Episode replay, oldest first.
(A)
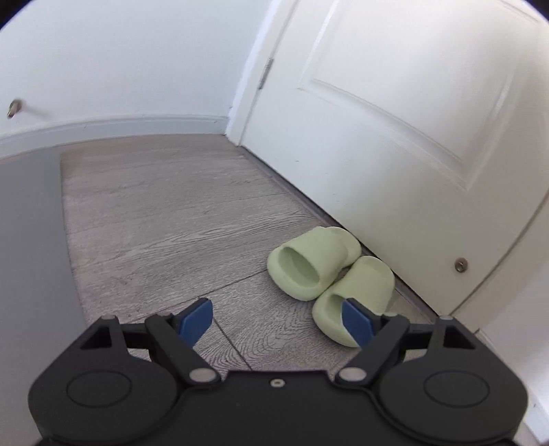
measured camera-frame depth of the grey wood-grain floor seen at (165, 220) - 42.4 cm.
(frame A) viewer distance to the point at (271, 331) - 32.9 cm.
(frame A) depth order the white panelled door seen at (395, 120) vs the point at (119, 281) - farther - The white panelled door seen at (395, 120).
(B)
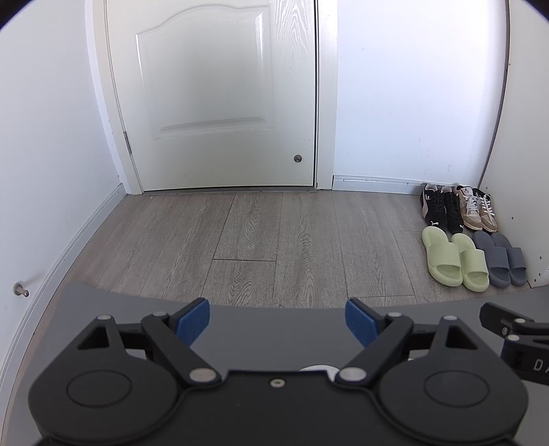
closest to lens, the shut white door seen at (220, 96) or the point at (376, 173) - The shut white door seen at (220, 96).
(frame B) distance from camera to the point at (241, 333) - 52.4 cm.
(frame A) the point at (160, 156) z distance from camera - 58.2 cm.
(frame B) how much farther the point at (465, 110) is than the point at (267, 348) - 21.1 cm.
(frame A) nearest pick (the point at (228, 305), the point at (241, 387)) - The point at (241, 387).
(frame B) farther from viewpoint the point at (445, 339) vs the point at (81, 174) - The point at (81, 174).
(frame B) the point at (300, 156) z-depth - 91.7 cm.
